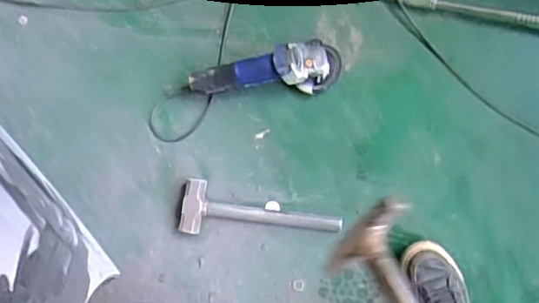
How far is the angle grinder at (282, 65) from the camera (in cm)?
105.0
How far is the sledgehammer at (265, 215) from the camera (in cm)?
108.3
